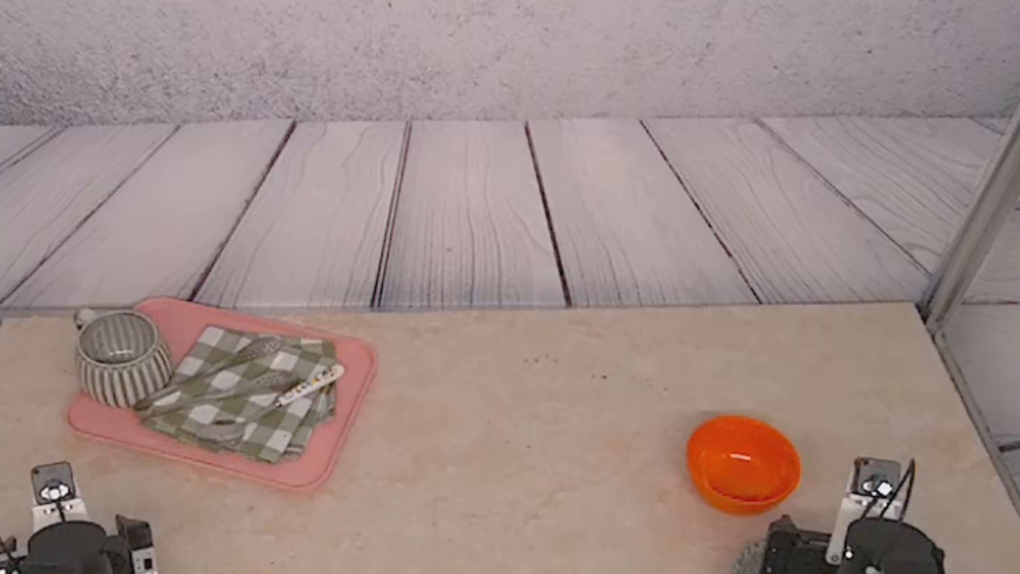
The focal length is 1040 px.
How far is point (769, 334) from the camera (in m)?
1.23
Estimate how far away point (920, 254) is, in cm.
122.0
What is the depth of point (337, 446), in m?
1.09
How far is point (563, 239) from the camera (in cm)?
120.3
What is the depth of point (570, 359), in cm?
119.8
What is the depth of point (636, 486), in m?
1.08
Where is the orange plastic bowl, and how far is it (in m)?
(744, 466), 1.058 m
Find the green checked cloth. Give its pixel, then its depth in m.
(268, 397), 1.134 m
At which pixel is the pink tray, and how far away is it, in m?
(276, 401), 1.129 m
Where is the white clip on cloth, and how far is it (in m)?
(324, 375), 1.144 m
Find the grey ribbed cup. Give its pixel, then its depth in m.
(126, 363), 1.091 m
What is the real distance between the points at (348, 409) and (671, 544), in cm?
36.6
